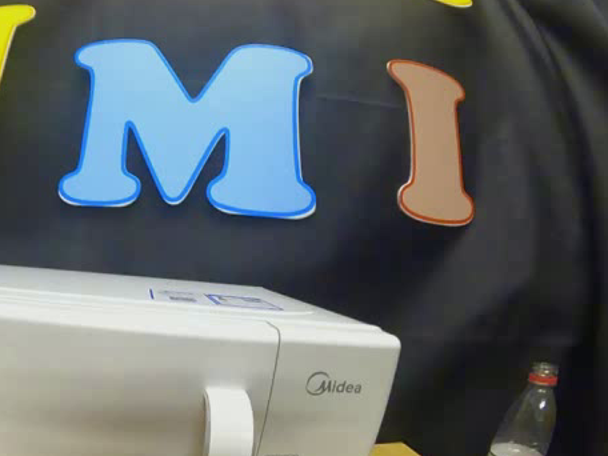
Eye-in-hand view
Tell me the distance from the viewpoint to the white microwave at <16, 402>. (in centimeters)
Looks like 14.8 centimeters.

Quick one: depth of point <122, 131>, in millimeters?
Somewhere near 527 millimeters.

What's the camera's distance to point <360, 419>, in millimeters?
Looks like 209 millimeters.

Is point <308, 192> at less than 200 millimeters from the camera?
no

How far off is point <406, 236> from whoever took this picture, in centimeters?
That's 60.8 centimeters.

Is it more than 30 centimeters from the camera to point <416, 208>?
yes

